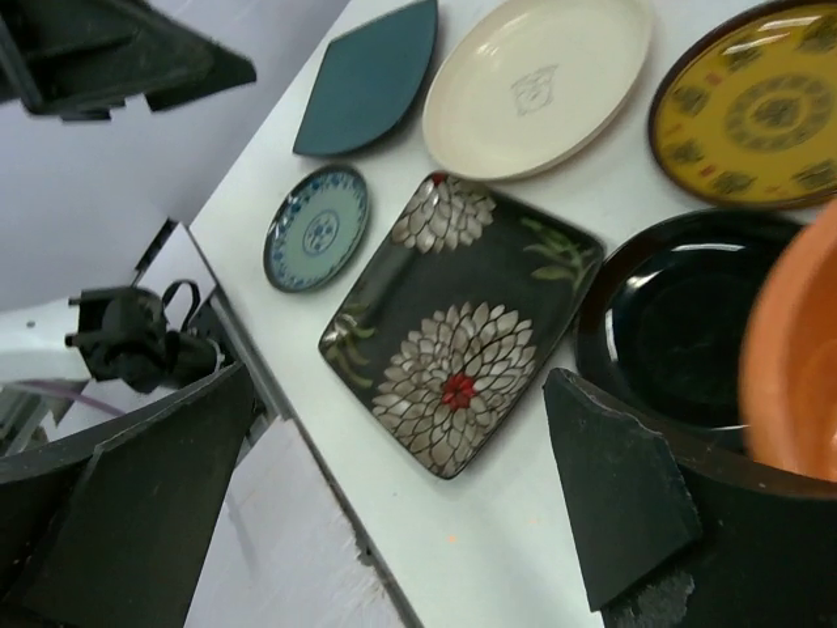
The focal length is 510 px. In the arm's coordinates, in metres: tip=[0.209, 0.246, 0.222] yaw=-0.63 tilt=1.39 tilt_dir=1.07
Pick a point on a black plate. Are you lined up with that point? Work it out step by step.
Black plate: at (675, 327)
Going straight down, the gripper lands at: (607, 479)
Error right in the picture ≈ 0.056 m
Error up in the picture ≈ 0.081 m
Picture right, in the arm's axes = (cos(yaw), sin(yaw)) = (cos(-0.63), sin(-0.63)) = (0.808, -0.589)
Picture up, in the arm's axes = (-sin(yaw), cos(yaw)) = (0.589, 0.808)
Move = error right × picture right + error up × picture up = 0.056 × (0.808, -0.589) + 0.081 × (0.589, 0.808) = (0.093, 0.032) m
Target = tip + move = (0.209, 0.246) + (0.093, 0.032) = (0.302, 0.278) m
Distance to move = √(0.093² + 0.032²) = 0.098 m
Lined up (within 0.02 m)? 0.098 ≥ 0.02, so no
